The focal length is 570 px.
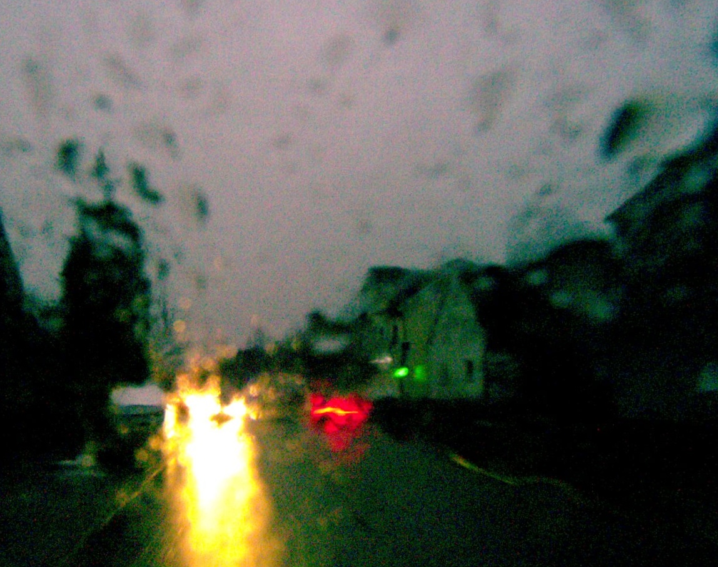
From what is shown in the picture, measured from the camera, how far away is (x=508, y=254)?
20117 millimetres

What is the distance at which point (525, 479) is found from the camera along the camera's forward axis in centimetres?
1081

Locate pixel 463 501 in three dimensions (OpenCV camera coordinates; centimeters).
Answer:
(158, 326, 856)

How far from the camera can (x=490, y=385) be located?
36.2m

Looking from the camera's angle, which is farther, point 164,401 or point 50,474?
point 164,401

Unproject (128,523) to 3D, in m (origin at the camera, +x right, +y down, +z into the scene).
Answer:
(-3.03, 3.12, 6.76)

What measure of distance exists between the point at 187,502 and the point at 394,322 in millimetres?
43170

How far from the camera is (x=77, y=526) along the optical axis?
6204 millimetres

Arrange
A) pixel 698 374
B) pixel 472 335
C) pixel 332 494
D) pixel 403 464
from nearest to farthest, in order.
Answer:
pixel 332 494
pixel 403 464
pixel 698 374
pixel 472 335

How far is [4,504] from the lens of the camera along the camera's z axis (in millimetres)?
7293

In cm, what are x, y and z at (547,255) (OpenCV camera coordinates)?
(569, -72, 1973)

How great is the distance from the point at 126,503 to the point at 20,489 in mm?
2197

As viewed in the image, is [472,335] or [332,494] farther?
[472,335]

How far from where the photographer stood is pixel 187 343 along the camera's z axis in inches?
865

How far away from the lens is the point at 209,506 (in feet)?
26.3

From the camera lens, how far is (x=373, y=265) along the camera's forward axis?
5515 cm

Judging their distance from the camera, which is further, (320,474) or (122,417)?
(122,417)

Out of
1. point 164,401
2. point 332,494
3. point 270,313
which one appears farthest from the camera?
point 270,313

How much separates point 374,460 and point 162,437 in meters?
5.92

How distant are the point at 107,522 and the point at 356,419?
1960cm

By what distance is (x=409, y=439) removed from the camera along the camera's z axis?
66.2ft

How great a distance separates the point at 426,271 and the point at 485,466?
44128 millimetres

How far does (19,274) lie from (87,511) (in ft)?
52.1
